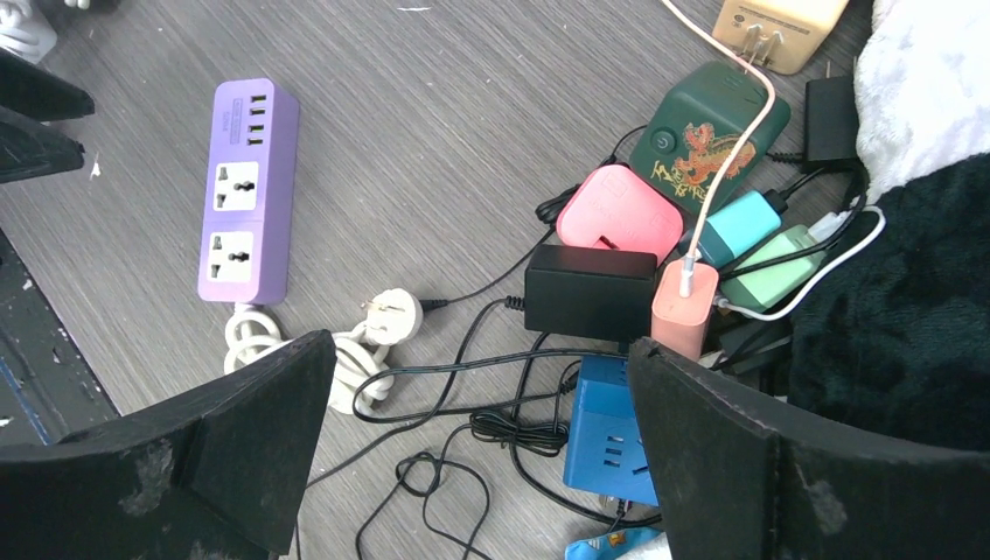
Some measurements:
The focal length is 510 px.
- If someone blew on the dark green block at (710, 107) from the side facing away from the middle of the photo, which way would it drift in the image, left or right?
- left
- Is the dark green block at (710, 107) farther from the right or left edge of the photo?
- left
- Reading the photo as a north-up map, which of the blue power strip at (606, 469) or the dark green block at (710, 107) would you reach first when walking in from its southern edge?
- the blue power strip
